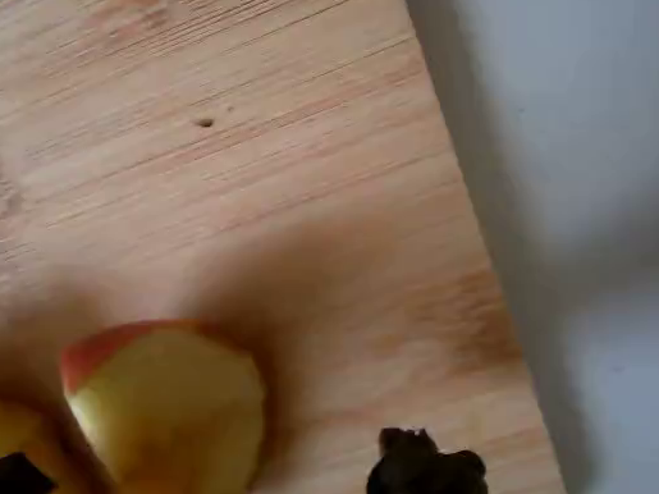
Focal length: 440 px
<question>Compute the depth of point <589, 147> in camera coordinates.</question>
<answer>around 11.3 cm</answer>
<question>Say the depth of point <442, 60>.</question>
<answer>around 10.5 cm</answer>
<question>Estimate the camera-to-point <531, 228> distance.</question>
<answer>around 11.5 cm</answer>
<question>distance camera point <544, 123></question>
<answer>around 11.1 cm</answer>
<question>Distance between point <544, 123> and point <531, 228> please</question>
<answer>around 2.4 cm</answer>
